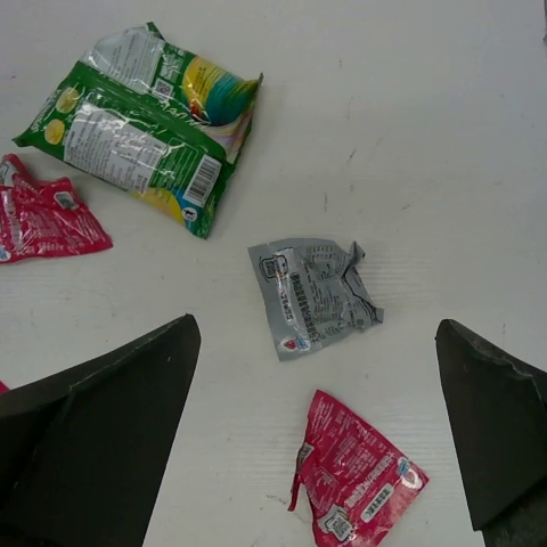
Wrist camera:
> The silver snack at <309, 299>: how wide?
7.6 centimeters
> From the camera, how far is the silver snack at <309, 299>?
33.0 centimeters
